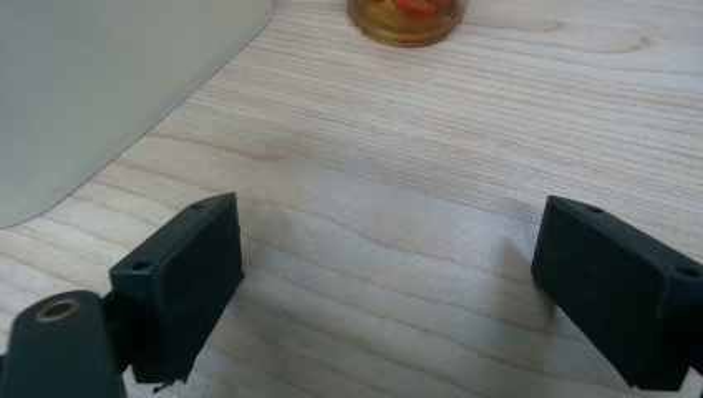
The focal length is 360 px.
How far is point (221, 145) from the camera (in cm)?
12.2
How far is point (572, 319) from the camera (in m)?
0.077
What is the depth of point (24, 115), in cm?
9.8
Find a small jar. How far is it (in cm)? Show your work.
Position in the image: (402, 22)
Opposite edges: (357, 23), (456, 23)
Span in the image = 456 - 357 = 99 px
True span ≈ 3.9 cm
Distance = focal length * true span / span in the image = 360 * 3.9 / 99 = 14.2 cm
